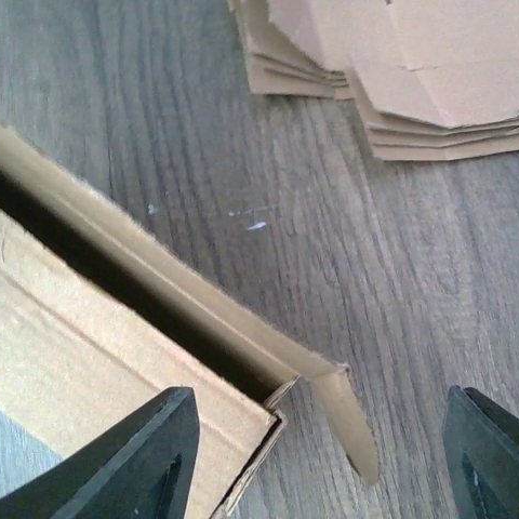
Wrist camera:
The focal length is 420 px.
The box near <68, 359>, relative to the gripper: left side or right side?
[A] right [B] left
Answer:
[B]
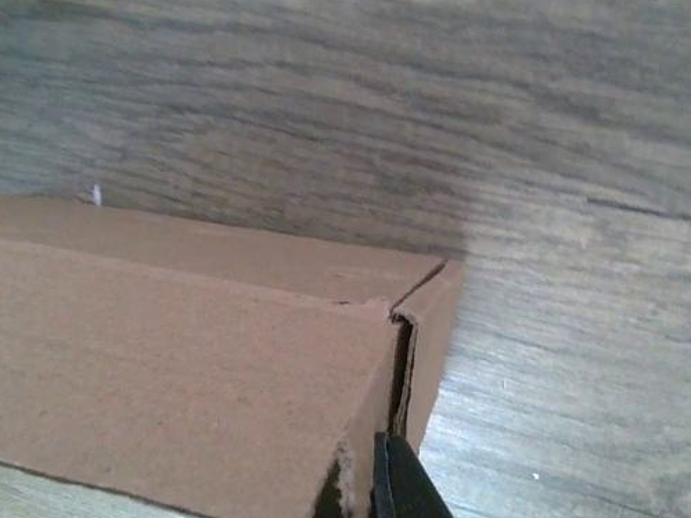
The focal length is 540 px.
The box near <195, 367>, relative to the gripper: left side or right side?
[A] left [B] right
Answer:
[A]
